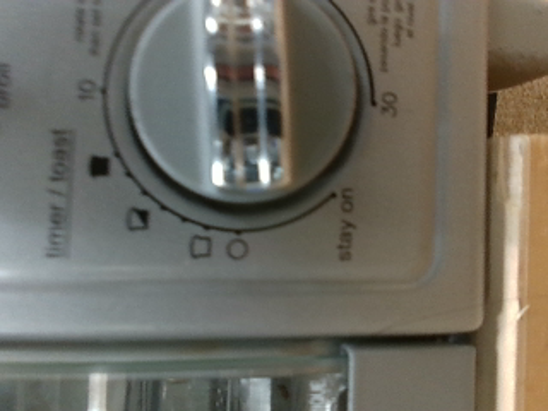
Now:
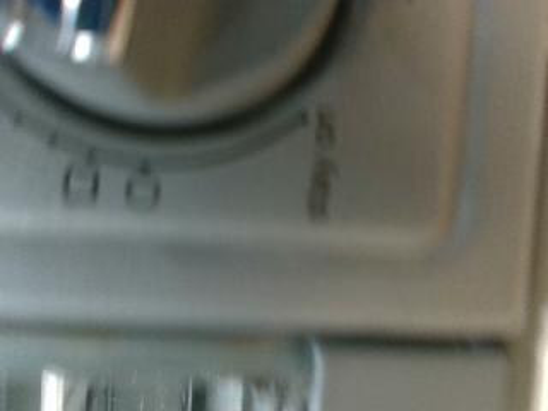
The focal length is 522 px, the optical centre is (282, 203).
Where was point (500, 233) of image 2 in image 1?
[463, 259]
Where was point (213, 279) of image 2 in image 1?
[282, 302]
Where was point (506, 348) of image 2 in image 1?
[473, 334]
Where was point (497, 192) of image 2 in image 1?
[459, 233]
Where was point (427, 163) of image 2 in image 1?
[412, 218]
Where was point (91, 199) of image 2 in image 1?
[206, 258]
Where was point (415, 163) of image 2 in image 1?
[405, 219]
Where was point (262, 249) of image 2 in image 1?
[312, 280]
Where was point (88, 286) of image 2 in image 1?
[206, 311]
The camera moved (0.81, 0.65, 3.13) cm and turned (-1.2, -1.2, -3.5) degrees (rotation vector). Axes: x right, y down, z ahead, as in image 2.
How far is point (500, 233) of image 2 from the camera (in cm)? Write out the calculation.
Match in image 1: (463, 259)
Lens distortion: small
With the camera's turn undone = (463, 259) rotated by (1.2, 1.2, 3.5) degrees = (471, 260)
Shift in x = 471 − 500 = -29 px
Pixels from centre = 471 − 282 = 189 px
Depth = (focal length × move right − pixels from centre × move ahead) / shift = (522 × 0.81 − 189 × 3.13) / (-29) = (422.82 − 591.57) / (-29) = -168.75 / (-29) = 5.8 cm
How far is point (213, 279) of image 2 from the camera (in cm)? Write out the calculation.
Match in image 1: (282, 302)
Lens distortion: small
With the camera's turn undone = (282, 302) rotated by (1.2, 1.2, 3.5) degrees = (287, 291)
Shift in x = 287 − 213 = 74 px
Pixels from centre = 287 − 282 = 5 px
Depth = (focal length × move right − pixels from centre × move ahead) / shift = (522 × 0.81 − 5 × 3.13) / 74 = (422.82 − 15.65) / 74 = 407.17 / 74 = 5.5 cm
